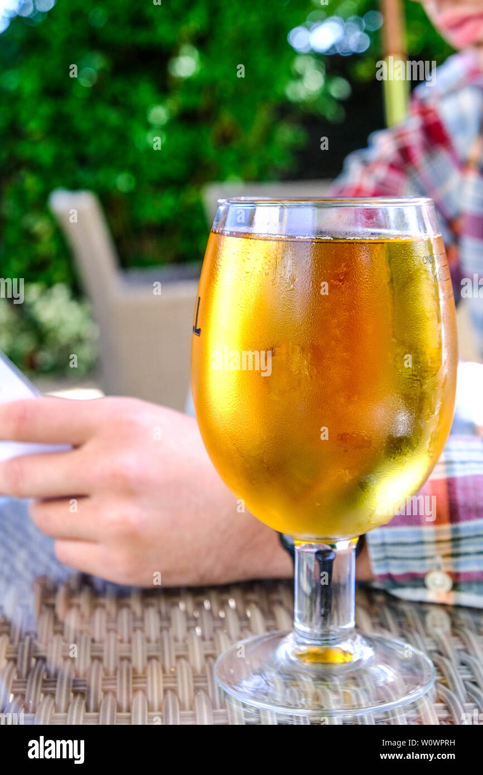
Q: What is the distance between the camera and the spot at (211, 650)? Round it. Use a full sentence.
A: The spot at (211, 650) appears at a camera distance of 44 centimeters.
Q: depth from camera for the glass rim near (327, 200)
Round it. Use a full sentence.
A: From the lens, the glass rim near (327, 200) is about 40 centimeters away.
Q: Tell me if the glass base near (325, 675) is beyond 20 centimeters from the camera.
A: Yes.
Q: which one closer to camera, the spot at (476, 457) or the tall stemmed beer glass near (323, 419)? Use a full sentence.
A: The nearer to the camera, of the spot at (476, 457) and the tall stemmed beer glass near (323, 419), is the tall stemmed beer glass near (323, 419).
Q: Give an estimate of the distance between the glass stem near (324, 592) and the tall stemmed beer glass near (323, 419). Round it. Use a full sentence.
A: The glass stem near (324, 592) and the tall stemmed beer glass near (323, 419) are 6 centimeters apart.
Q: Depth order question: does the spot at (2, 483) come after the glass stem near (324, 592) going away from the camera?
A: Yes.
